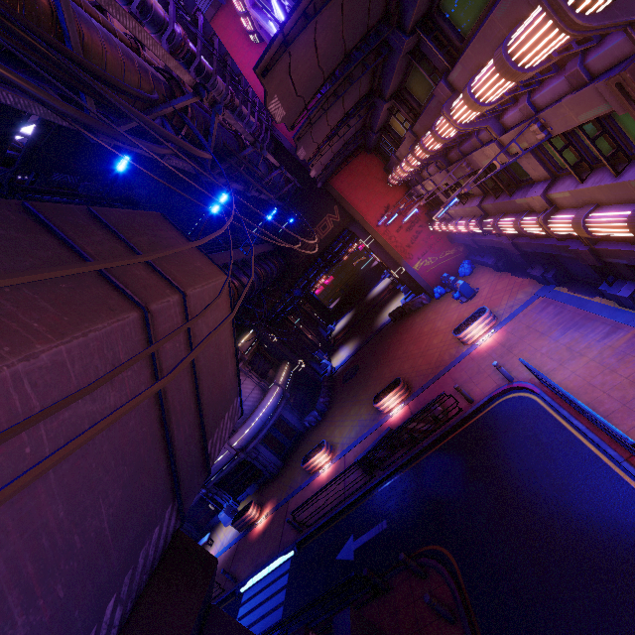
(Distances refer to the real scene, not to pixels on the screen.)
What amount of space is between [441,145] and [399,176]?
7467 mm

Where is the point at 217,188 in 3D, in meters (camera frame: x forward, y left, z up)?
(25.16, 7.90, 10.26)

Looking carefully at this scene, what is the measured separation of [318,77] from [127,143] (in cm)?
725

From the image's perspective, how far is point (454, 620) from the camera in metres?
8.42

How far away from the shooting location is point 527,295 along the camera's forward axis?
650 inches

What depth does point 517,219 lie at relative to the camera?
11.9m

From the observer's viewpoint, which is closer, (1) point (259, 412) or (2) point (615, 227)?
(2) point (615, 227)

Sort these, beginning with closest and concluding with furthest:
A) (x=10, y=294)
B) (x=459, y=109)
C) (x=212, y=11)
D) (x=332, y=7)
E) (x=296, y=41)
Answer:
(x=10, y=294) → (x=296, y=41) → (x=332, y=7) → (x=459, y=109) → (x=212, y=11)

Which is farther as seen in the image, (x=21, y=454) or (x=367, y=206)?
(x=367, y=206)

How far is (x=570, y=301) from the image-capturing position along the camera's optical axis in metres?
13.8

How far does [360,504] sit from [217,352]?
11.0 m

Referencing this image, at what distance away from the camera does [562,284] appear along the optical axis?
589 inches

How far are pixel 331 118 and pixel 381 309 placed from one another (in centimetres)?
2475

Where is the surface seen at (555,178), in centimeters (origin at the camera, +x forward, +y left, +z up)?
(995, -745, 437)

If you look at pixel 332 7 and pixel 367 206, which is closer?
pixel 332 7

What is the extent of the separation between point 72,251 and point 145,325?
1715 millimetres

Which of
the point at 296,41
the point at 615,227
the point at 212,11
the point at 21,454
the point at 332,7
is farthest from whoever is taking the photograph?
the point at 212,11

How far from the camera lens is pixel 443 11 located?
8.59 meters

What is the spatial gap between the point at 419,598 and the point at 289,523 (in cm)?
857

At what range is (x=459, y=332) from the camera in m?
17.4

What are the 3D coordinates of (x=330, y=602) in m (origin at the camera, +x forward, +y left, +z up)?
(12.23, -0.52, -10.99)

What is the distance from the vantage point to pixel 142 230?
7.88m

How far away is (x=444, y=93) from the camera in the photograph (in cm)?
988
